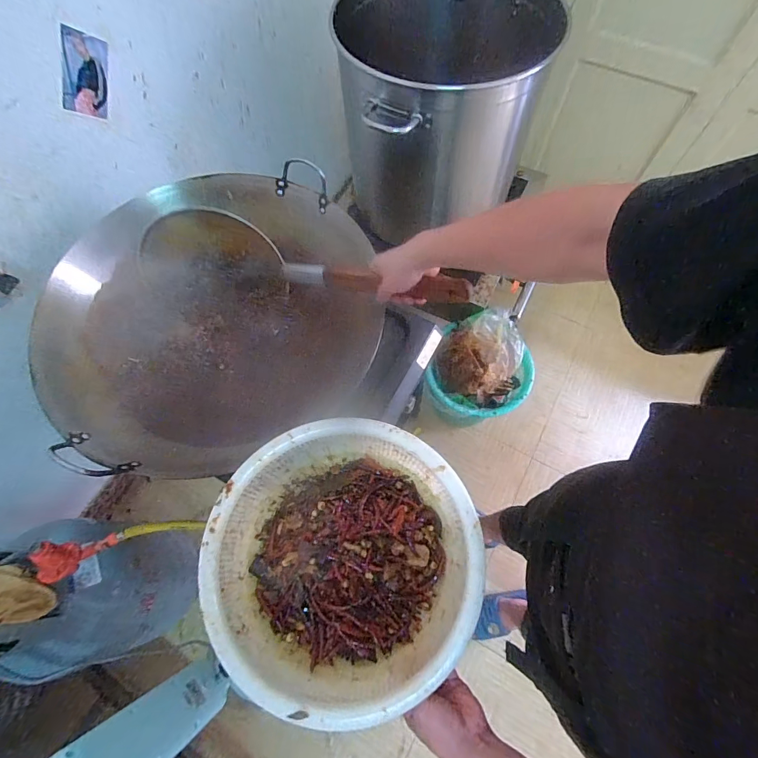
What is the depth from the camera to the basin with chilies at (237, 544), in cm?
53.9
